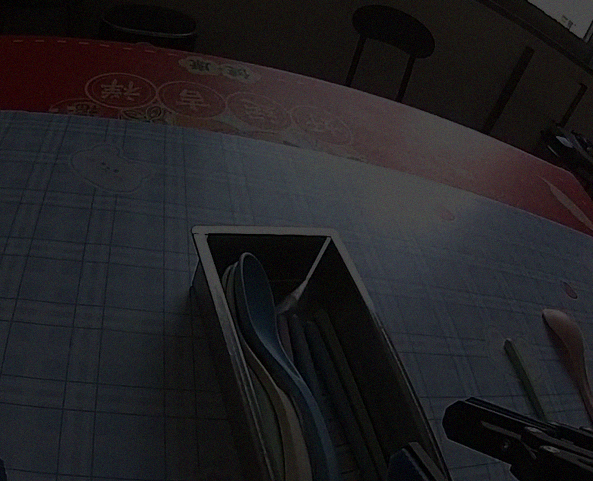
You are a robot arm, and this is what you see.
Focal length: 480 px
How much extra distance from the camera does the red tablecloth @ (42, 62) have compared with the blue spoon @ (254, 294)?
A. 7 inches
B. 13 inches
A.
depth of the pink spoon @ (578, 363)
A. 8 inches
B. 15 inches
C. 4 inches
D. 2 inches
B.
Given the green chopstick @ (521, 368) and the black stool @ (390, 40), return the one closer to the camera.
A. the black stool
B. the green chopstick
B.
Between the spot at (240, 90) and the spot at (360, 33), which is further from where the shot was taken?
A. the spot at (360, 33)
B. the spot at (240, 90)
A.
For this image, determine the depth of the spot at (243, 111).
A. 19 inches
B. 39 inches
A.
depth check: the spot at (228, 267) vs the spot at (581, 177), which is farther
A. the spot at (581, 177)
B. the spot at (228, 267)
A.
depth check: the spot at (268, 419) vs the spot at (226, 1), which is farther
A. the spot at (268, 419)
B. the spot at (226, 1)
B.
